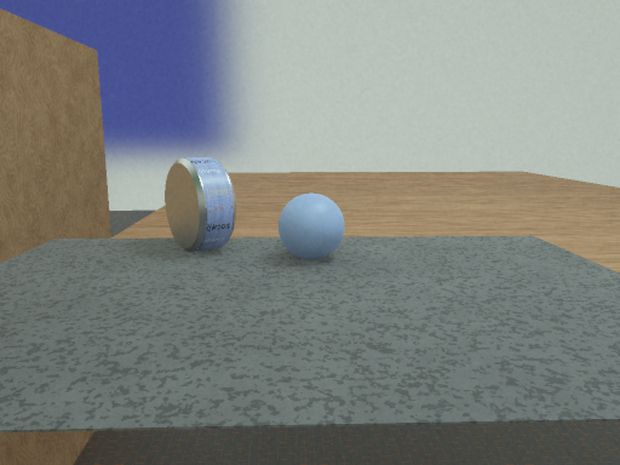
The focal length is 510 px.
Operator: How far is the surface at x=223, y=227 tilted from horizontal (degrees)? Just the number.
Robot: 68
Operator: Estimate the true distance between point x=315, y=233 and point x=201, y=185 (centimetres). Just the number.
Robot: 10.5
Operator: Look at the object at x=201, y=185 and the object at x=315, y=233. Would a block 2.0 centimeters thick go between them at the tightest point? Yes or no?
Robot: Yes
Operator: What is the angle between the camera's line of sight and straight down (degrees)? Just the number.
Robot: 79
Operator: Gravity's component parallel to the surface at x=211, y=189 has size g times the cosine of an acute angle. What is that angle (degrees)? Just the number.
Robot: 24
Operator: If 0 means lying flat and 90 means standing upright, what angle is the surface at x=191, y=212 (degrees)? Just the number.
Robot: 90
